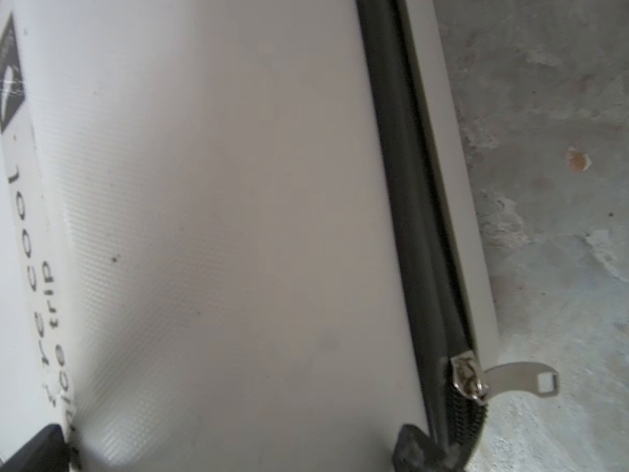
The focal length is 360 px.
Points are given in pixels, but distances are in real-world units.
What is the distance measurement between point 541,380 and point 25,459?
0.24 m

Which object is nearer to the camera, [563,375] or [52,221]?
[52,221]

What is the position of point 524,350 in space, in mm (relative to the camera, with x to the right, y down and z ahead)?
(107, 57, 225)

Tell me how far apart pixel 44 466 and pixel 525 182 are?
23.8cm

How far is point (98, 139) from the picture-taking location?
6.1cm

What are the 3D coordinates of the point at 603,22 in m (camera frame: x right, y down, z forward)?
(0.125, -0.091, 0.204)

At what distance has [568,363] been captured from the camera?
0.22 metres

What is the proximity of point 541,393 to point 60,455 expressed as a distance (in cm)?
23.0

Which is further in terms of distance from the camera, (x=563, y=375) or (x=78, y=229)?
(x=563, y=375)

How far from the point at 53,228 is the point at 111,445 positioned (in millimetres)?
47

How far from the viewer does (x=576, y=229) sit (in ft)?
0.70

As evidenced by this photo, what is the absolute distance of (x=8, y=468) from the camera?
6.0 cm

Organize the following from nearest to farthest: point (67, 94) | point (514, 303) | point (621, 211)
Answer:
point (67, 94) < point (621, 211) < point (514, 303)

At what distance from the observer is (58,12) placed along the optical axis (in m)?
0.06

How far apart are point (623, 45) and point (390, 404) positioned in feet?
0.63

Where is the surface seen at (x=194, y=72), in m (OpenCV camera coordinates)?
(-0.023, -0.029, 0.064)

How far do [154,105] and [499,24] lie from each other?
0.22m

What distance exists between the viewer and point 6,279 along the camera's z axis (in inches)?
3.78

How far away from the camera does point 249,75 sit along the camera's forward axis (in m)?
0.07

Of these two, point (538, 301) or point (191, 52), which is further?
point (538, 301)

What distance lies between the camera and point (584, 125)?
209mm

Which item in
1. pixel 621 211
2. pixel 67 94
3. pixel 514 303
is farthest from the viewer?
pixel 514 303

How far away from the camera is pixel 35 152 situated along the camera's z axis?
63 mm
